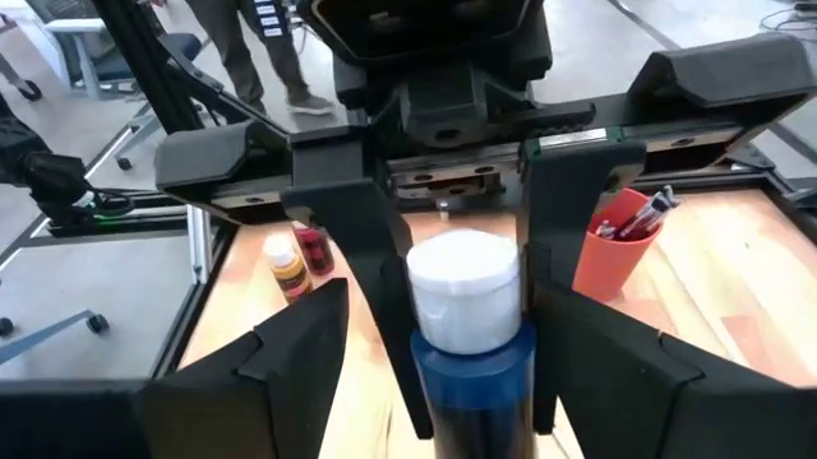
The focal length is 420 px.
> Would nudging the white cap at (278, 253) rightward in the camera's view give it more room from the orange cup?
No
> After a left-right flip of the picture, where would the white cap at (278, 253) sit relative to the orange cup: left or right?
Right
